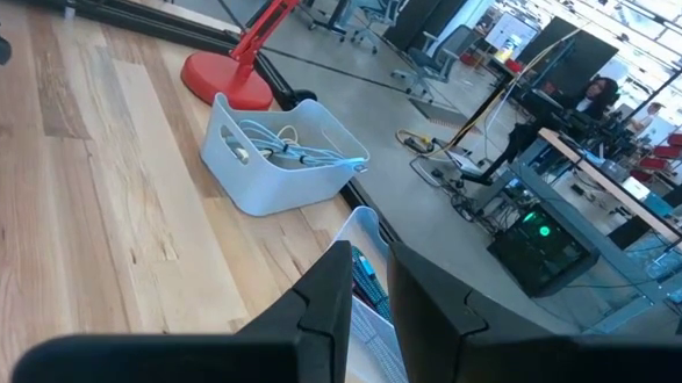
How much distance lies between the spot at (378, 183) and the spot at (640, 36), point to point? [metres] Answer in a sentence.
The actual distance between the spot at (378, 183) and the spot at (640, 36) is close to 3.295 m.
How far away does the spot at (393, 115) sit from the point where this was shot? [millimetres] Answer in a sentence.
The distance from the camera to the spot at (393, 115) is 4204 mm.
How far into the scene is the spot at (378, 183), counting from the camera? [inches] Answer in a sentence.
The spot at (378, 183) sits 111.2 in from the camera.
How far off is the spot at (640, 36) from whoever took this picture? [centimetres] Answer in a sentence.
The range from the camera to the spot at (640, 36) is 387.1 cm.
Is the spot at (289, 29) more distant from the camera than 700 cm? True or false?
false
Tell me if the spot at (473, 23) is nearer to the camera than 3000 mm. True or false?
false
